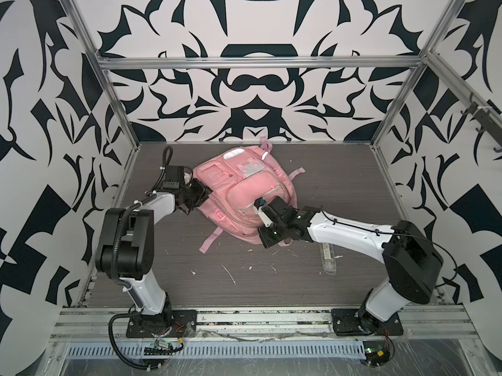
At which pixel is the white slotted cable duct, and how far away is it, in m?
(133, 351), 0.713 m
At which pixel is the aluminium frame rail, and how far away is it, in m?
(78, 324), 0.766 m
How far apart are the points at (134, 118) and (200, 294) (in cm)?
81.5
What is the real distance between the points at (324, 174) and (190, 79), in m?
0.70
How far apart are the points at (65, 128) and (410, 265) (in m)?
0.98
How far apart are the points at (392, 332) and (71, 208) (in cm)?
106.4
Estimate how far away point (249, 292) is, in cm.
82.0
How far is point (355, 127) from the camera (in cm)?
123.7
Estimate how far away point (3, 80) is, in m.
0.59
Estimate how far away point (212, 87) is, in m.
1.06
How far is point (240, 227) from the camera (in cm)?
89.8
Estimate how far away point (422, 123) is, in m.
0.98
